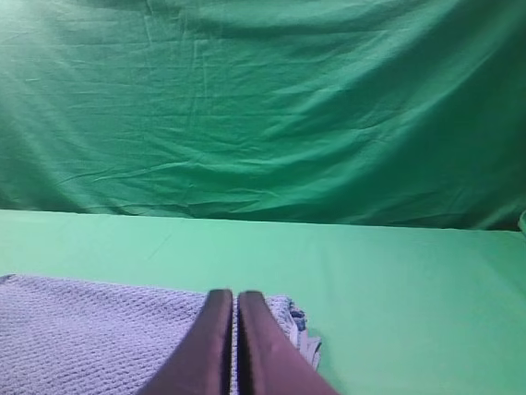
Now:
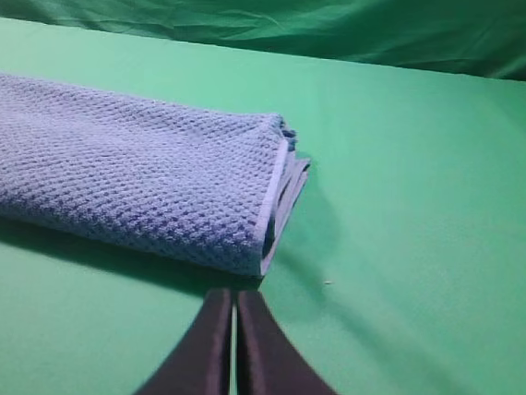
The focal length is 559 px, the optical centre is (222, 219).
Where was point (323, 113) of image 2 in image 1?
[325, 278]
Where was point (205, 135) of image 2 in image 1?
hidden
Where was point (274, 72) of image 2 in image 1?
[278, 243]
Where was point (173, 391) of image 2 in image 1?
on the gripper
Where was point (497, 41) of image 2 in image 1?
[475, 196]
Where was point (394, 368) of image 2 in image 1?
out of view
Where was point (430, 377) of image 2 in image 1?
out of view
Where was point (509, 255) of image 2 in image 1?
out of view
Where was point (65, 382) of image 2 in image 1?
out of view
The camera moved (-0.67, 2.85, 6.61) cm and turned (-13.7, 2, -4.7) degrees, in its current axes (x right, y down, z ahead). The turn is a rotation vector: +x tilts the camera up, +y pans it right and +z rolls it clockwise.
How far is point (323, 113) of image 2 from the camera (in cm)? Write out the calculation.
Same point in image 1: (325, 278)
Lens distortion: small
Without the rotation = (325, 278) rotated by (13.7, -2, 4.7) degrees = (305, 151)
Parallax in y = 151 - 113 = 38 px
Pixels from centre = 151 - 219 = -68 px
Depth = (focal length · move down - pixels from centre · move ahead) / parallax = (559 · 2.85 - (-68) · 6.61) / 38 = (1593.15 - (-449.48)) / 38 = 2042.63 / 38 = 53.8 cm
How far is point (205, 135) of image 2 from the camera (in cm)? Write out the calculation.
Same point in image 1: hidden, so can't triangulate
Estimated depth ≈ 41.6 cm
